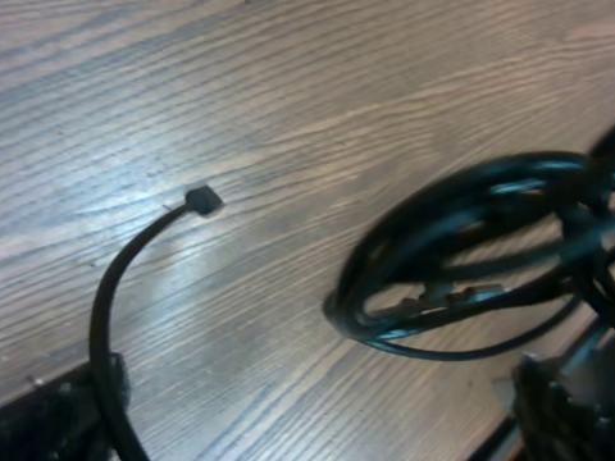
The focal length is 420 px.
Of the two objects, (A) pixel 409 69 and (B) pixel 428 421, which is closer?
(B) pixel 428 421

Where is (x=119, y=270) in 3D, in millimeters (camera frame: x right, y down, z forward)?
(-120, 26, 271)

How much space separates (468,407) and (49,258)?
362 millimetres

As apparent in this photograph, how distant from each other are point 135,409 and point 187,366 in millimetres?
39

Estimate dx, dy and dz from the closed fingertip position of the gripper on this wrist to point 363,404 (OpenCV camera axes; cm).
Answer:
(4.2, 10.7, 24.0)

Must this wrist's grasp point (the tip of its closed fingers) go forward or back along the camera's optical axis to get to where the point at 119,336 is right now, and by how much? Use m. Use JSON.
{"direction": "forward", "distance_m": 0.173}

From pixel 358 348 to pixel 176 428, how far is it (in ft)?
0.480

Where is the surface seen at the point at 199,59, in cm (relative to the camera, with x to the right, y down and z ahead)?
(-8.0, -12.7, 31.2)

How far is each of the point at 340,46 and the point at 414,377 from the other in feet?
0.981

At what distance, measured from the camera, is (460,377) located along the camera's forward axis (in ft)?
1.251

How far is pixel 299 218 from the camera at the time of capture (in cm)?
33.1

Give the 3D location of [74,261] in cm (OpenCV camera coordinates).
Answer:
(-14.4, 1.9, 26.3)

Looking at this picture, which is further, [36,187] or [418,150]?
[418,150]

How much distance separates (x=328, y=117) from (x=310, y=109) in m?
0.017

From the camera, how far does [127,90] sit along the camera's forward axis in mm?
289

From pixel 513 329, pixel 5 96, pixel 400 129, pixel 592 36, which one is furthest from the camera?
pixel 592 36

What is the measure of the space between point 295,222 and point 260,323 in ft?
0.268

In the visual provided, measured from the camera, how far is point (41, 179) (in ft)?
0.857

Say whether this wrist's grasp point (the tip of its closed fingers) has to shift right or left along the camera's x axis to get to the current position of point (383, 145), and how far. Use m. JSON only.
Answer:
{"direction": "right", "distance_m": 0.065}

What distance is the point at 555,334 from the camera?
44.4 cm

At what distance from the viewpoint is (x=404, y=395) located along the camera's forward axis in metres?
0.353

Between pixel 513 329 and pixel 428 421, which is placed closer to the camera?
pixel 428 421

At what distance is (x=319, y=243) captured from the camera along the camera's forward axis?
13.23 inches

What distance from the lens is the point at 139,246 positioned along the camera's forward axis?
11.00 inches

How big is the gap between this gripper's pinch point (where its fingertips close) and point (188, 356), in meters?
0.213

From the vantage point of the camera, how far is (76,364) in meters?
0.257

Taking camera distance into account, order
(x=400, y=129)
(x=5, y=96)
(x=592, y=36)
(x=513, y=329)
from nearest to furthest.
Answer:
(x=5, y=96), (x=400, y=129), (x=513, y=329), (x=592, y=36)
